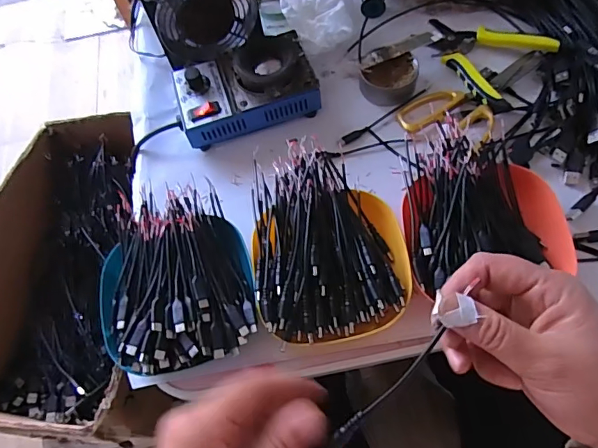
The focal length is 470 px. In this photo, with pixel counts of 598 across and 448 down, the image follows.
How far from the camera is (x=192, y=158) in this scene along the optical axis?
0.519 metres

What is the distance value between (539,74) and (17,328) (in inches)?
30.94

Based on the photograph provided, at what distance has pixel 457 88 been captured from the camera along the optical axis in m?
0.511

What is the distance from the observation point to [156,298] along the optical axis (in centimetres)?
39.9

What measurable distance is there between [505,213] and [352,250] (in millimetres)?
140

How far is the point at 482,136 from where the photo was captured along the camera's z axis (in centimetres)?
44.2

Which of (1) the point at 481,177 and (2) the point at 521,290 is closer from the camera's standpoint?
(2) the point at 521,290

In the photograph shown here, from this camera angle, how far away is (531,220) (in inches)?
16.67

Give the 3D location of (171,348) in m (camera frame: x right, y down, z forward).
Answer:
(-0.105, 0.103, 0.386)

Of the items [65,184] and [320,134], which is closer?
[320,134]

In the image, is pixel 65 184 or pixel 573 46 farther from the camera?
pixel 65 184

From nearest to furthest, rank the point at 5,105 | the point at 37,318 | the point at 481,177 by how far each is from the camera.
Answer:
1. the point at 481,177
2. the point at 37,318
3. the point at 5,105

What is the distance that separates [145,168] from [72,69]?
40.15 inches

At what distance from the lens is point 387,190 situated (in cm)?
46.7

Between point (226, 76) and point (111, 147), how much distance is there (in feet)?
1.138

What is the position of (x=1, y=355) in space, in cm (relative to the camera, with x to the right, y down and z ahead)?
(-43.5, 19.3, 68.4)

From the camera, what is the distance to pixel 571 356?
0.774ft

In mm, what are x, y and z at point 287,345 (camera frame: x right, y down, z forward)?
(-10, 101, 388)

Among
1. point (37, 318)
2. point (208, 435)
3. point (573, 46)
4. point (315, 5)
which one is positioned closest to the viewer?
point (208, 435)

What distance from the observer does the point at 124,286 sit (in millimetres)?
421

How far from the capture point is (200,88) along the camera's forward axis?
0.507 meters

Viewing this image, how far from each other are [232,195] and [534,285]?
0.311 meters

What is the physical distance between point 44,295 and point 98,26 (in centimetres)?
99.3
